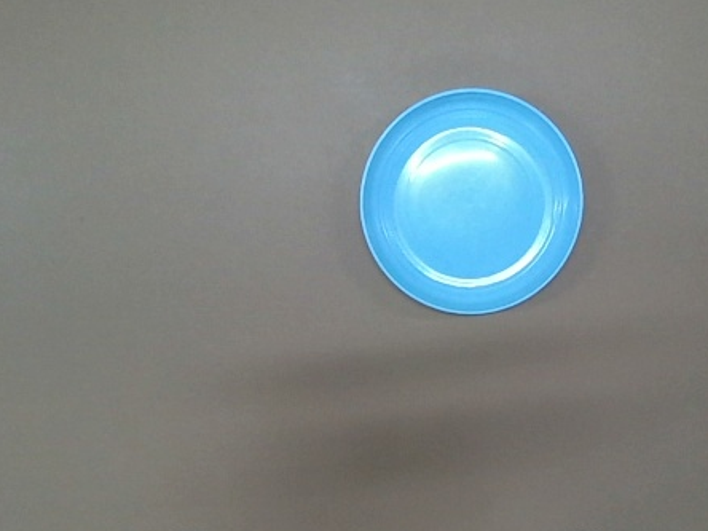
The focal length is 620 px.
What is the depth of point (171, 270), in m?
0.57
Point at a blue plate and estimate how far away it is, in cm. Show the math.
Position in the image: (472, 190)
Edges: (472, 90), (472, 313)
Size in pixels = 313 - 90 = 223 px
True size: about 19.7 cm
Distance = focal length * true size / size in pixels = 620 * 19.7 / 223 = 54.8 cm
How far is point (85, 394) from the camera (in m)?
0.59
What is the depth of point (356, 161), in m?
0.56
